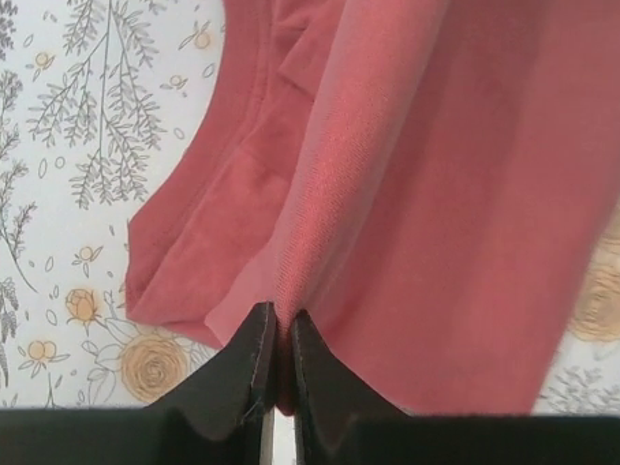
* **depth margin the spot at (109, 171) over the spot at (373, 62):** 0.151 meters.
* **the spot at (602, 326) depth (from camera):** 0.276 meters.
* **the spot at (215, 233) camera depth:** 0.282 meters.
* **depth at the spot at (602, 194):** 0.275 meters.
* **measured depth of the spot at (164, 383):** 0.292 meters.
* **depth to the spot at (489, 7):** 0.267 meters.
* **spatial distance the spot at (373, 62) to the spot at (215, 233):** 0.155 meters.
